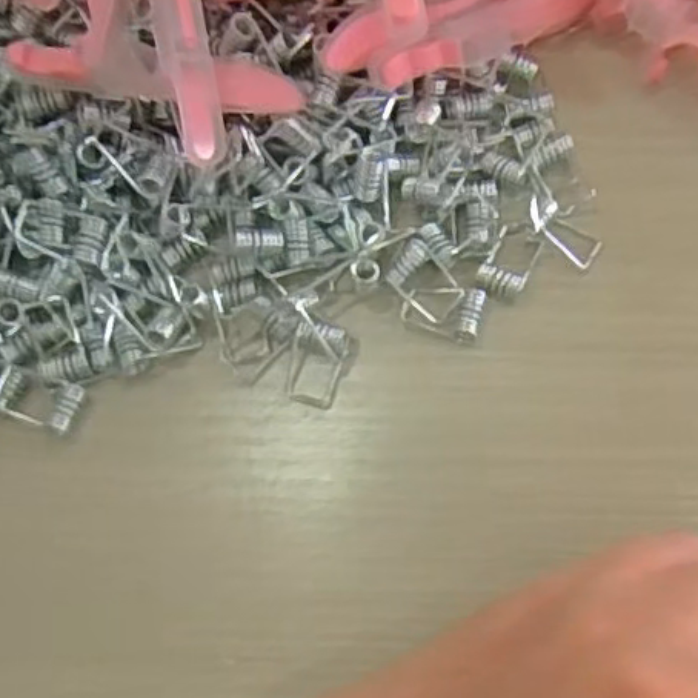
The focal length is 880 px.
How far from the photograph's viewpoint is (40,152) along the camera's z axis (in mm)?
265

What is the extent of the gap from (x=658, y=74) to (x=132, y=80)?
0.152 m

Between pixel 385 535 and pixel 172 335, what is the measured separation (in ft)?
0.266

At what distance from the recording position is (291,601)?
0.233m

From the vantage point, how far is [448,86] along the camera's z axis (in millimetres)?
270

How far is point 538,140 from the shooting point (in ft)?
0.860

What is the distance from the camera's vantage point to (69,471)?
0.255m

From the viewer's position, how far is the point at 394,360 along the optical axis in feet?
0.831

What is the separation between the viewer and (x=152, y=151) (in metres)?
0.272

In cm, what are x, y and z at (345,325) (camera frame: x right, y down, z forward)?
(-0.1, -0.6, 25.9)

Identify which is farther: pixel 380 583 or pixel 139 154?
pixel 139 154

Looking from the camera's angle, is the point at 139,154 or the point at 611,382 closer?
the point at 611,382

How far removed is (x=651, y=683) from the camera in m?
0.157

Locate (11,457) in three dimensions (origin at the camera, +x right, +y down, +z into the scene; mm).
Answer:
(-92, 31, 258)

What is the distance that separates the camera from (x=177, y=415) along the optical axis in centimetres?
25.4

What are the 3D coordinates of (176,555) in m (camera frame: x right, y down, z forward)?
(-0.046, 0.056, 0.241)

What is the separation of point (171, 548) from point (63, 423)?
47 mm

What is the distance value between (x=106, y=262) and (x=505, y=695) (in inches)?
6.40

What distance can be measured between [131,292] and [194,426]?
0.042 meters

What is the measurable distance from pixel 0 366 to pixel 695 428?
0.633 feet
